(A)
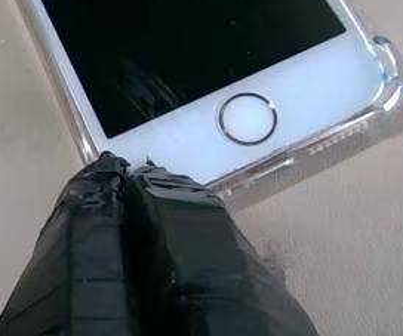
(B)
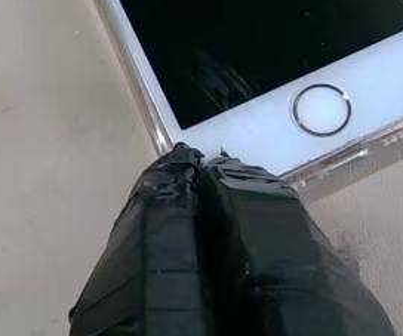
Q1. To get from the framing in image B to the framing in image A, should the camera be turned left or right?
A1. right

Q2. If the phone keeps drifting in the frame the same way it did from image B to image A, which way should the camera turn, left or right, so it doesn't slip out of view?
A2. left

